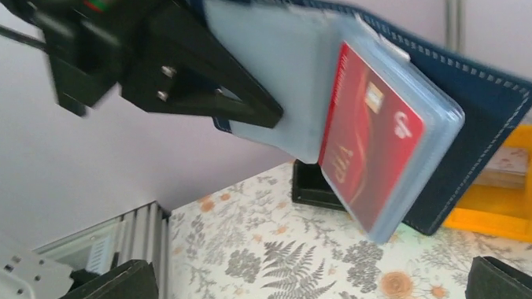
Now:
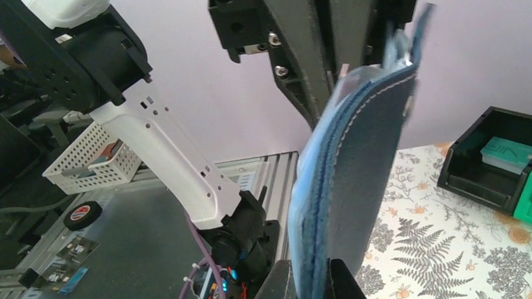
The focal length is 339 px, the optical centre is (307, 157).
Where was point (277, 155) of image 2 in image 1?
[134, 210]
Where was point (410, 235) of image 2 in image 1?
[276, 257]
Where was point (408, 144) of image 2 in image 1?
[265, 167]
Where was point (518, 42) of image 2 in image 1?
hidden
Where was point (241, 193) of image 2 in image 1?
[74, 274]
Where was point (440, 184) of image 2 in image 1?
[294, 199]
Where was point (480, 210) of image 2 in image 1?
[333, 214]
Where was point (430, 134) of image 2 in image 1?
[284, 152]
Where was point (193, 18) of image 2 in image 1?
out of view
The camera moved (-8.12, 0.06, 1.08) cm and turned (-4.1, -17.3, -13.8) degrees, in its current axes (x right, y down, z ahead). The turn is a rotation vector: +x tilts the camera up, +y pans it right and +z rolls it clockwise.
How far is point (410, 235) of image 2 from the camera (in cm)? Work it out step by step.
Match in image 1: (276, 257)
Lens distortion: small
Corrected for the turn = (276, 257) rotated by (4.1, 17.3, 13.8) degrees = (358, 234)
Shift in x = 358 - 410 = -52 px
Pixels from centre = 358 - 307 = 51 px
Depth = (focal length * move right - pixels from centre * move ahead) / shift = (339 * (-8.12) - 51 * 1.08) / (-52) = (-2752.68 - 55.08) / (-52) = -2807.76 / (-52) = 54.0 cm
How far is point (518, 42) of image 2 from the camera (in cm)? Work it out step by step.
Match in image 1: hidden, so can't triangulate
Depth by eye: about 59.4 cm
